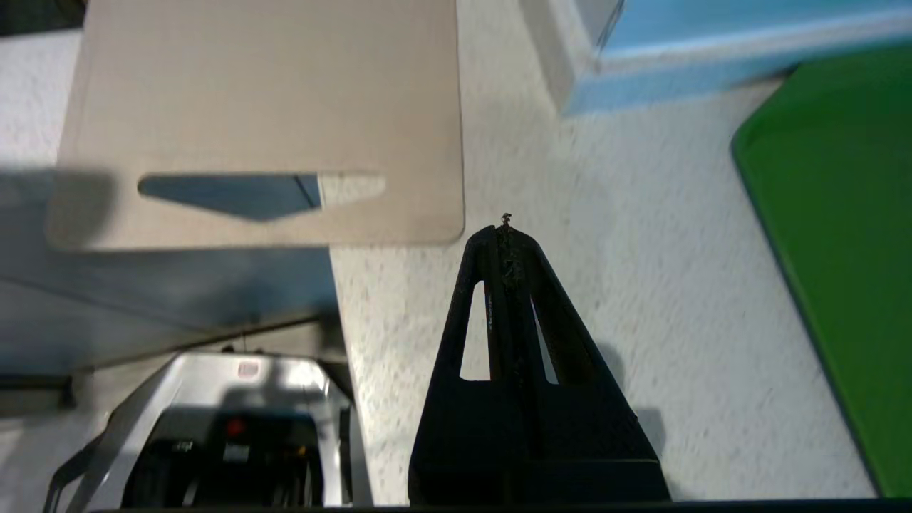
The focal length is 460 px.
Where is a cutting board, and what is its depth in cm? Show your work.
Position in the image: (271, 100)
Opposite edges: (64, 125), (460, 125)
Apparent size = 460 - 64 = 396 px
Physical size ≈ 25.2 cm
Distance = focal length * physical size / apparent size = 460 * 25.2 / 396 = 29.3 cm
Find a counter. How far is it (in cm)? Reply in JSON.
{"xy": [626, 285], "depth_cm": 29.3}
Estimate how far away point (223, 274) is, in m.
0.58
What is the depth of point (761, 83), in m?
0.34
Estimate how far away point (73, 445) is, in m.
1.00
